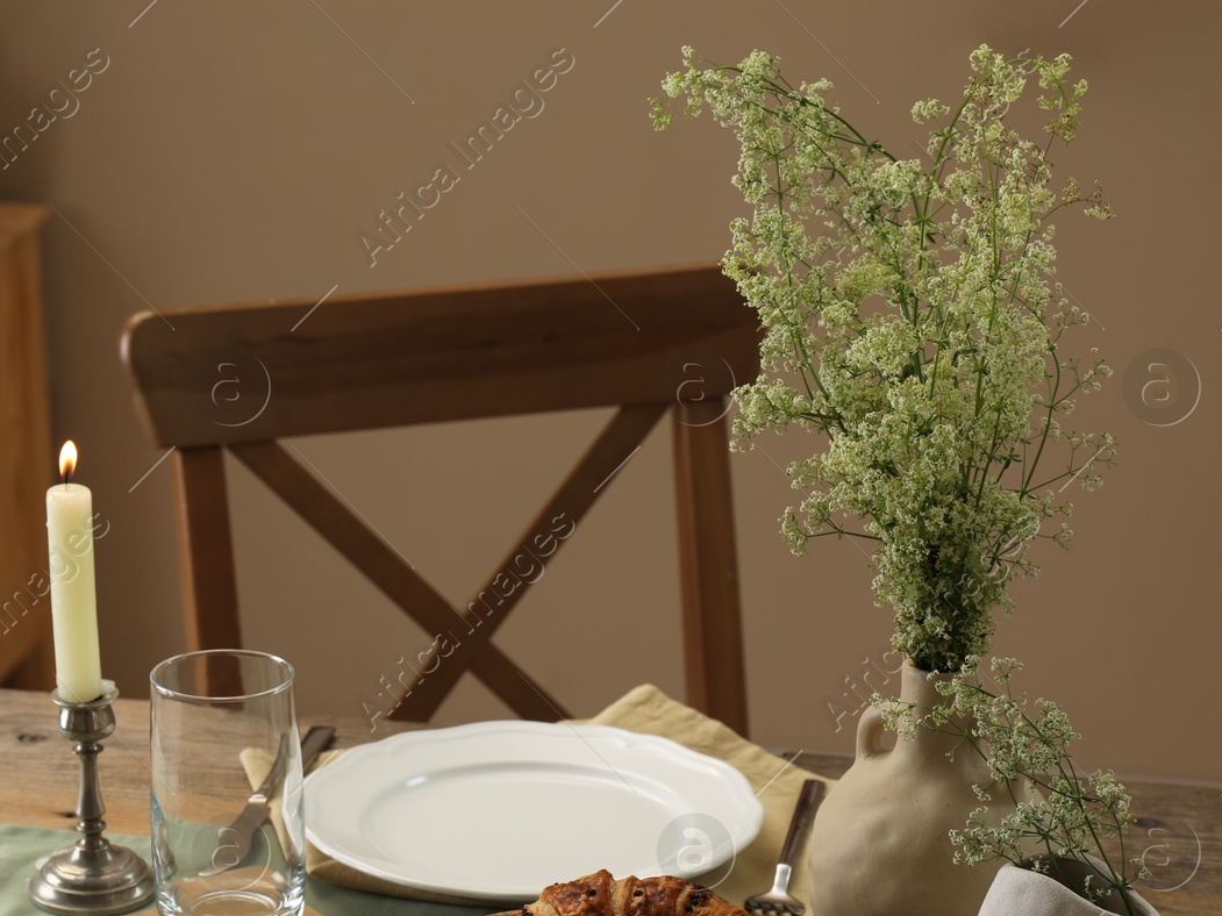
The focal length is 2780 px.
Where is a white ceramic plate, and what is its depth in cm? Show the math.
Position in the image: (526, 809)
Edge pixels: (302, 809), (760, 806)
Apparent span = √((760 − 302)² + (809 − 806)²) = 458 px
Real span ≈ 26.7 cm
Depth = focal length × real span ÷ apparent span = 2780 × 26.7 ÷ 458 = 162.1 cm
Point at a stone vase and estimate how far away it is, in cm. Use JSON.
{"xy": [898, 871], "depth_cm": 136.5}
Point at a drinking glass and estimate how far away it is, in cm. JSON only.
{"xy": [228, 800], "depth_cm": 141.3}
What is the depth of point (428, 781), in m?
1.655
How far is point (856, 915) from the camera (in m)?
1.379
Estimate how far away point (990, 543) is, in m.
1.321
